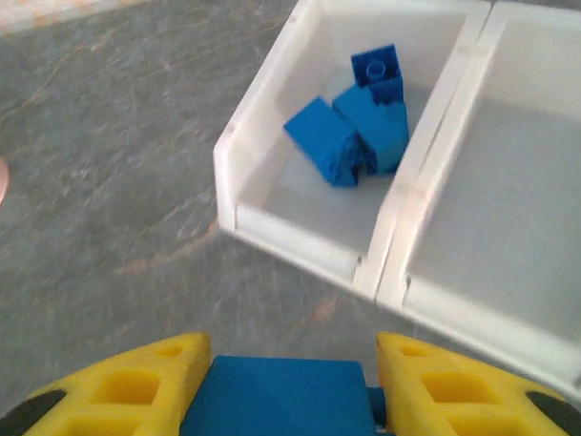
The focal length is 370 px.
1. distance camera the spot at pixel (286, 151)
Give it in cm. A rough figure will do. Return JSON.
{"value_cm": 30}
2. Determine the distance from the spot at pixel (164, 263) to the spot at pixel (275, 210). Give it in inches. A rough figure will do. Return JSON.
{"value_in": 4}
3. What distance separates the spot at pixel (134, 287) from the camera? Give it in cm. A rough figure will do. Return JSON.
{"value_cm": 31}
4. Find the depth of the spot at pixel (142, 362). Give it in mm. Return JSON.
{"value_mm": 75}
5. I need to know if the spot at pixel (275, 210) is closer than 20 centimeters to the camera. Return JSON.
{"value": false}
